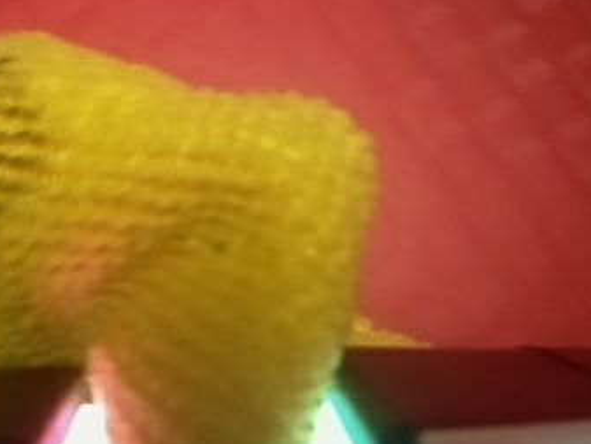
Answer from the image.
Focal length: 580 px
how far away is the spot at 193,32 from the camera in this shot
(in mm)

Approximately 88 mm

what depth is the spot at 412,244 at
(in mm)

Approximately 92 mm

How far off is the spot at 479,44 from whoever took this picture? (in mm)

Approximately 97 mm

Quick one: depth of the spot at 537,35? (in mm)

Approximately 99 mm

